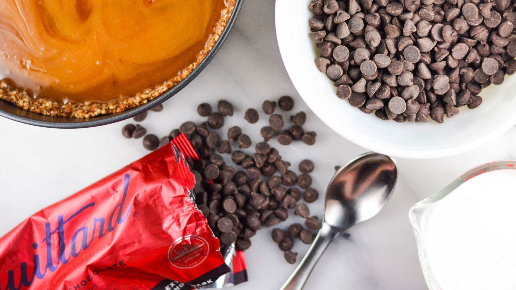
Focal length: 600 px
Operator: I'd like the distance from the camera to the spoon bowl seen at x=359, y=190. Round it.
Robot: 15 in
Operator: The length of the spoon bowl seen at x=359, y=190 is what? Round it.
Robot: 2 in
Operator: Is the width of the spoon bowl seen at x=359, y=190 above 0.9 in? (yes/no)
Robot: yes
